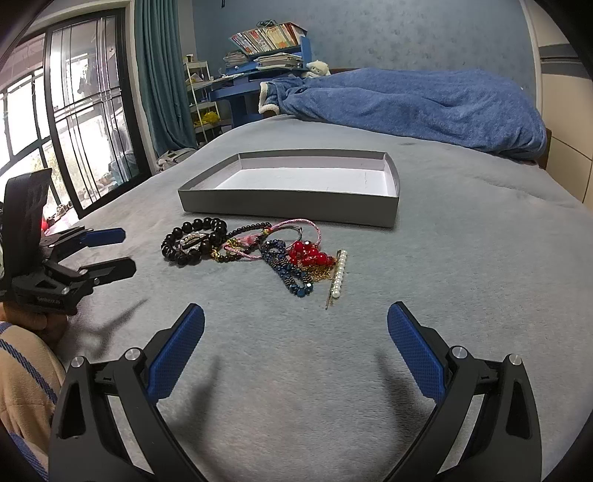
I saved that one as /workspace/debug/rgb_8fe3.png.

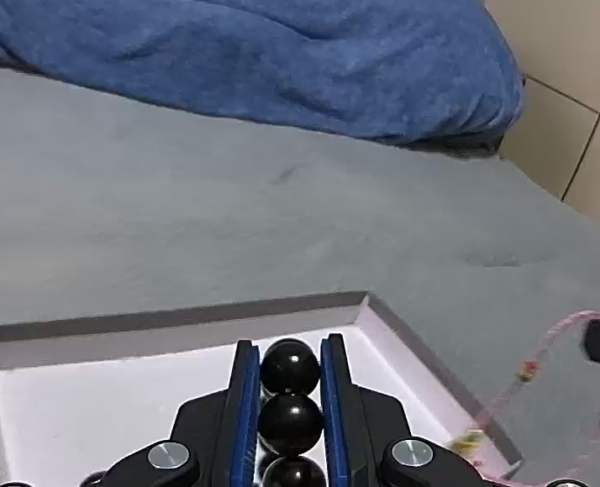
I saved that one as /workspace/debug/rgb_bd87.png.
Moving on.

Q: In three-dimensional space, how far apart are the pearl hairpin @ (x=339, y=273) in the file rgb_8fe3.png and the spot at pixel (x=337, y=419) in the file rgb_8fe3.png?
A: 4.5 inches.
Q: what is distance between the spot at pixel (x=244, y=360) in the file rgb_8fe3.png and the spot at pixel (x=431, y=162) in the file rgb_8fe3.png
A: 20.5 inches.
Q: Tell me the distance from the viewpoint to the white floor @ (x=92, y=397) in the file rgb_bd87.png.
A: 11.3 inches.
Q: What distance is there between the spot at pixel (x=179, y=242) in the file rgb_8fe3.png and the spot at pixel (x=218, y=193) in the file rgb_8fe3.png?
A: 3.0 inches.
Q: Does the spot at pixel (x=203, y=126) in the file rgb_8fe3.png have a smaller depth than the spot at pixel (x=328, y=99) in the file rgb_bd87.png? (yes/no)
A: No.
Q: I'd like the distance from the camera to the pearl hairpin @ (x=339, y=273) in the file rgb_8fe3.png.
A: 7.3 inches.
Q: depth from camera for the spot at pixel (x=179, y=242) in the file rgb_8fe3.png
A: 9.7 inches.
